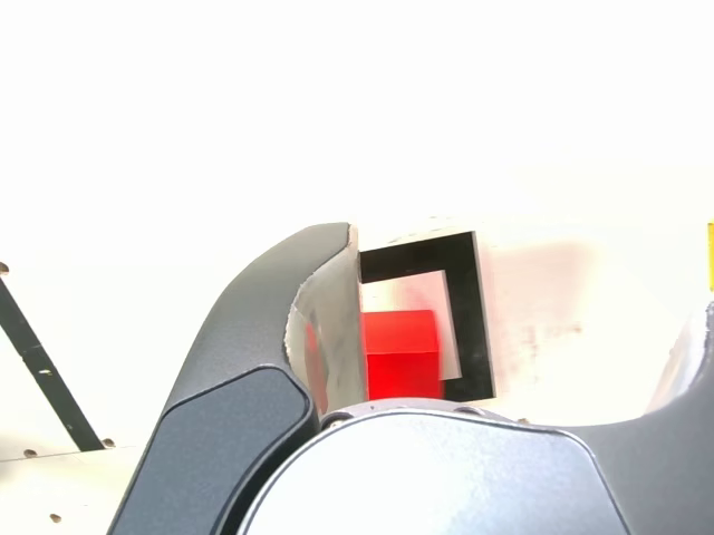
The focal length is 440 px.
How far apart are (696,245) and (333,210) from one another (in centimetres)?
18.1

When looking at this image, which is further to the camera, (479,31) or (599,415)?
(599,415)

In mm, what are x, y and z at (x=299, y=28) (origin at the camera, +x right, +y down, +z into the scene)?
(-24, -106, 192)

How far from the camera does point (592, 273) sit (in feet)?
0.73

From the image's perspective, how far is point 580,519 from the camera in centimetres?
4.7

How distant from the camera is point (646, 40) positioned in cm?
18.2

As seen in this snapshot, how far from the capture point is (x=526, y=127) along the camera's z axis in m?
0.20

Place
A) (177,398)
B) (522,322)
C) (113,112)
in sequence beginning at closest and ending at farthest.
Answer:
(177,398)
(113,112)
(522,322)

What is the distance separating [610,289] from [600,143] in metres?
0.08

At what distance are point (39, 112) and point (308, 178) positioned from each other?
0.14m

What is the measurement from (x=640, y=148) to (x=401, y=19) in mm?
124

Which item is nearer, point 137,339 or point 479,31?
point 479,31

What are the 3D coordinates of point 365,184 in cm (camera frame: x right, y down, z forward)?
(0.6, -4.1, 21.5)

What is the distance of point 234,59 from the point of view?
0.652 ft

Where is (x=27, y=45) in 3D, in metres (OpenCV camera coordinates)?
(-0.154, -0.105, 0.203)

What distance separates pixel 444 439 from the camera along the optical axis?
0.185 ft

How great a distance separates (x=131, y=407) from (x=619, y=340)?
0.30 meters

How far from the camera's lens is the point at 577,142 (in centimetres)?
19.9

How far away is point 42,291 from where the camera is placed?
0.836ft

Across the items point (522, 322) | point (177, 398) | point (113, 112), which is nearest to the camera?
point (177, 398)

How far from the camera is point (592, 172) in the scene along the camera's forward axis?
20.4 centimetres

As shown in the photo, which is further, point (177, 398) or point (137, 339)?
point (137, 339)

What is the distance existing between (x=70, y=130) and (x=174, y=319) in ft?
0.37
